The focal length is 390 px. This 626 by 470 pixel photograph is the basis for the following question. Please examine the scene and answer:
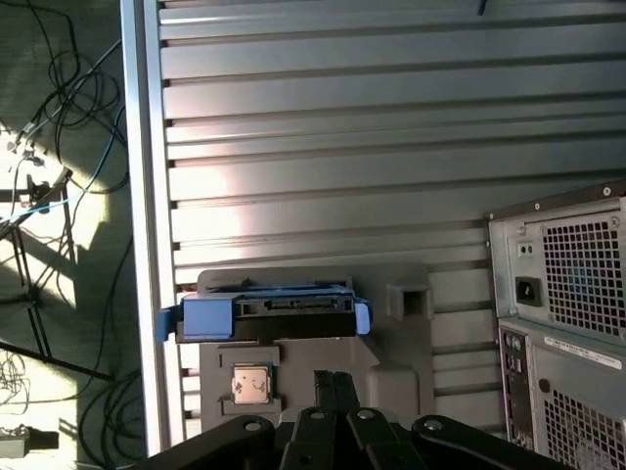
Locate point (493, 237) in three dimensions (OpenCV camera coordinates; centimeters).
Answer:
(17.2, -0.3, 36.7)

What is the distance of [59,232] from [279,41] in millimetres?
1117

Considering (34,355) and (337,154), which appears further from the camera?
(34,355)

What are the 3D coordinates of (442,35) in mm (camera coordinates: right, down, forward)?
(130, -206, 386)

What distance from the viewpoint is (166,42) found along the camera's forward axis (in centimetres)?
37.7

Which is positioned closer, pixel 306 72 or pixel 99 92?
pixel 306 72

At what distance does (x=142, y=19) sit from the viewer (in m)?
0.375

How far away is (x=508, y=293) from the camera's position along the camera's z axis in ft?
1.187

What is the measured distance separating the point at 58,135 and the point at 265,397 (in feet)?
4.009

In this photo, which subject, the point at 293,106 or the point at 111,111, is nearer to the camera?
the point at 293,106

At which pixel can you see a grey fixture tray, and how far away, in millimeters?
(401,353), 366 millimeters

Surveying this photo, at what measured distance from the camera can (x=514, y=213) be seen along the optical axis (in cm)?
32.4

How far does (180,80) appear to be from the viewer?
1.235 ft

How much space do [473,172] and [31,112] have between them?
1.350 metres

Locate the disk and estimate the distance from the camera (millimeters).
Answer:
[265, 306], 215 millimeters

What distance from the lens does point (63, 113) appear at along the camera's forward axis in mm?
1191

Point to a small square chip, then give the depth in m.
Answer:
(252, 385), 0.346 m

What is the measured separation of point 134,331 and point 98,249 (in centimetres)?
27.8

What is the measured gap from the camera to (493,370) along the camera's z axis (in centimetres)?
37.3

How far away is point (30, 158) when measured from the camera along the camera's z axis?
115.8 centimetres
